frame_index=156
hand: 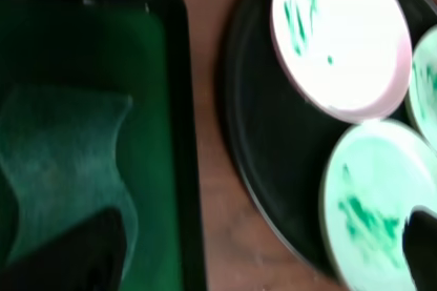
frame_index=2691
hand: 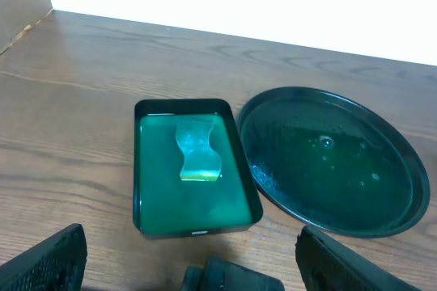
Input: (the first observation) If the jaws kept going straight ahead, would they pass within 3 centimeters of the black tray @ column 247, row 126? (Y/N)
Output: N
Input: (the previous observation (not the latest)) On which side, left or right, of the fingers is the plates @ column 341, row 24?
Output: right
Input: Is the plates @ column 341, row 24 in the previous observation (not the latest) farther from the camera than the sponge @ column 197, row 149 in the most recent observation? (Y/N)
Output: N
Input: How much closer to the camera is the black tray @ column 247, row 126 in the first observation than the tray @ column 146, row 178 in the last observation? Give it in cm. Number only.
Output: 14.5
